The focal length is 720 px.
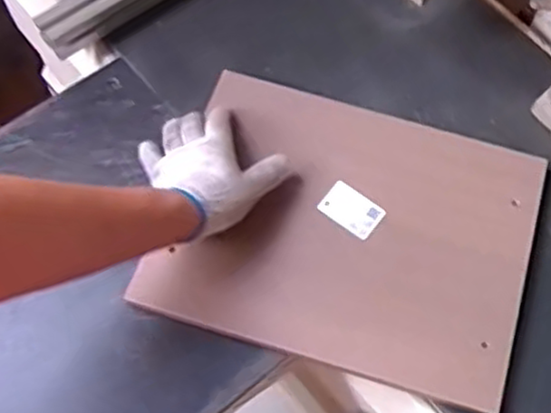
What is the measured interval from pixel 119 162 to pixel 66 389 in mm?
244

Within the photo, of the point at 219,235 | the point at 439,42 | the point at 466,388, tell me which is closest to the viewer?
the point at 466,388

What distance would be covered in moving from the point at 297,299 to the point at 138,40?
37.7 cm

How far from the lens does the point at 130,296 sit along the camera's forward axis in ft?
2.336

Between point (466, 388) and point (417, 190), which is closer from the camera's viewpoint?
point (466, 388)

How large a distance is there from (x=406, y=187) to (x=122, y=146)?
30.9 centimetres

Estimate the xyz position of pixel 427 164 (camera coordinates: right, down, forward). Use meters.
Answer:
(0.162, -0.045, 0.763)

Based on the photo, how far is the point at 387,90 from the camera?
86.3 cm

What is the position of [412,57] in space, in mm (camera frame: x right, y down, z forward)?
(165, -179, 860)

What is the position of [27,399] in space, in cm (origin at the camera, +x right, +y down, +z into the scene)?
(-23.7, 18.6, 70.0)

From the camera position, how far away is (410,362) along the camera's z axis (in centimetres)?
68.7

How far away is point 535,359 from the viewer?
70.2 cm

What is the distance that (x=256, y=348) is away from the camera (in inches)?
27.49

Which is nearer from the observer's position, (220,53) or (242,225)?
(242,225)

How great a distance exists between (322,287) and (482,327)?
0.531ft

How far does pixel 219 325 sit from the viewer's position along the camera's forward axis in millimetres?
710

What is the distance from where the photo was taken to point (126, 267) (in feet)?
2.437

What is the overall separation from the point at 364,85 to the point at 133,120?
276mm

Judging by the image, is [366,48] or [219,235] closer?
[219,235]

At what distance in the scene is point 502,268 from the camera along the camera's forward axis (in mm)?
713

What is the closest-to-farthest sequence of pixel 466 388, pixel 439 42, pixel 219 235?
pixel 466 388 < pixel 219 235 < pixel 439 42

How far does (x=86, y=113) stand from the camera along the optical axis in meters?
0.822

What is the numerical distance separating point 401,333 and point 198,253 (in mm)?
218
